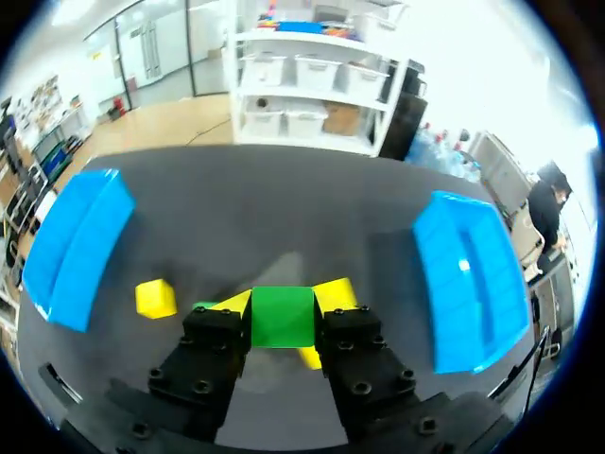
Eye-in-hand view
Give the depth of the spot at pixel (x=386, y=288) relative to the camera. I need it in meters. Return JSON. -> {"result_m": 0.201}
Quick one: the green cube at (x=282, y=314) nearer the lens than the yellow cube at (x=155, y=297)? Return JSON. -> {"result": true}
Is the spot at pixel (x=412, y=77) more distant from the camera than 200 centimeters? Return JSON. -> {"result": false}
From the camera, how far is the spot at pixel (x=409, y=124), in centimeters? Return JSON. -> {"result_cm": 124.6}
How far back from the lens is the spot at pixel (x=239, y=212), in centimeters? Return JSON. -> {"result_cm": 25.5}
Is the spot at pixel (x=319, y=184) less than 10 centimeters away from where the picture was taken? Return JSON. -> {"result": false}
